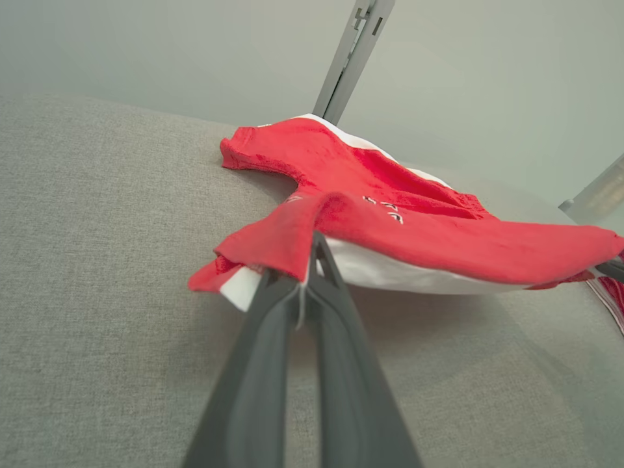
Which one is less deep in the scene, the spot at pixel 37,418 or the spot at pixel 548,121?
The spot at pixel 37,418
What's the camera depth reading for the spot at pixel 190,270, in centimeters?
Around 22.1cm
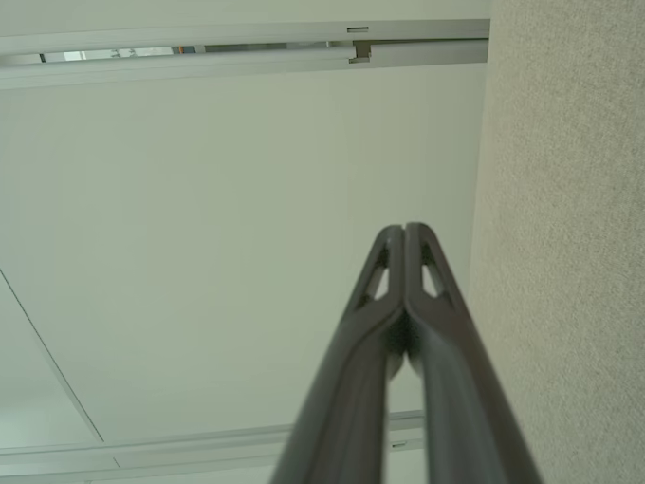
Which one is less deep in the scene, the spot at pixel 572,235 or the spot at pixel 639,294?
The spot at pixel 639,294
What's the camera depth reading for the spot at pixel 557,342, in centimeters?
Around 29.2cm
